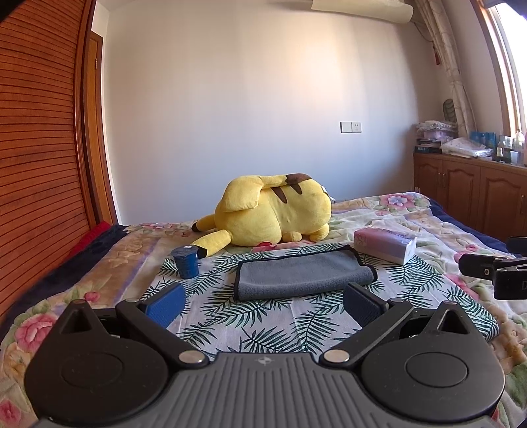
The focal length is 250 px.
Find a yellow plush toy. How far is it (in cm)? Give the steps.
Pixel: (259, 208)
Edges: (255, 175), (264, 242)
Size in pixels = √((264 - 255)² + (242 - 175)²) = 68 px
Real size ≈ 20.4 cm
Depth = focal length × real size / size in pixels = 250 × 20.4 / 68 = 75.0 cm
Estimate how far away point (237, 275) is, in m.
0.509
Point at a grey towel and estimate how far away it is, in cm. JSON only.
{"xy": [319, 272], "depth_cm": 49.9}
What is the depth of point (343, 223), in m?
0.854
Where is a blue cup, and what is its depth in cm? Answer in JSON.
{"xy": [185, 256], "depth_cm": 51.7}
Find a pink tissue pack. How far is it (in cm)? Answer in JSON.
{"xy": [396, 247], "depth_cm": 50.0}
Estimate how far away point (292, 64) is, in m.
1.434
